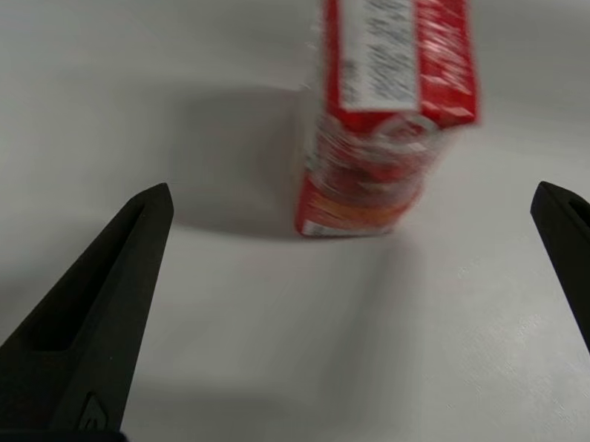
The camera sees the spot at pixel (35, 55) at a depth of 7.1 inches.
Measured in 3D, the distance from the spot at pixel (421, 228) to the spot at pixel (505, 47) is 3.4 inches.
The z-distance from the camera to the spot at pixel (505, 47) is 7.4 inches.
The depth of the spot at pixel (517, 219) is 6.7 inches.
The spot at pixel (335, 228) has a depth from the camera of 5.7 inches.
